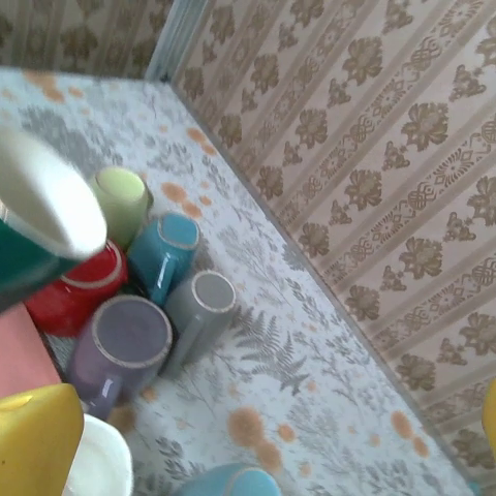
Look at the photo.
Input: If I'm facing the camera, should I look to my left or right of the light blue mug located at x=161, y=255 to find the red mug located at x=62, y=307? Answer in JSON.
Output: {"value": "right"}
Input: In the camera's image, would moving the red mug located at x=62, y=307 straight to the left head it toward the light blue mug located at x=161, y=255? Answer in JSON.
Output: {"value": "no"}
